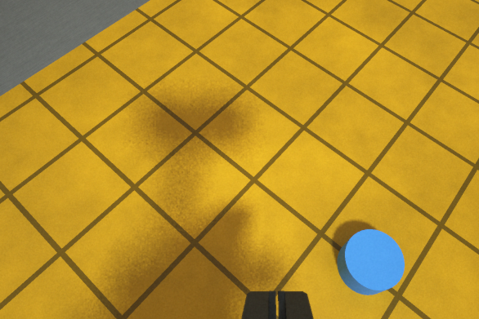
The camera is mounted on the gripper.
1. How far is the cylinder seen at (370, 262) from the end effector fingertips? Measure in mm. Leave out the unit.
114
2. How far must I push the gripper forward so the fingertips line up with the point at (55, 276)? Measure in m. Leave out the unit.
0.086
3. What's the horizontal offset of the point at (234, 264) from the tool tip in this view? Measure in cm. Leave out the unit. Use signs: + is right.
-2.4
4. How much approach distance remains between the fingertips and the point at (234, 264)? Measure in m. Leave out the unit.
0.098
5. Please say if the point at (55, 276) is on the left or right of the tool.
left
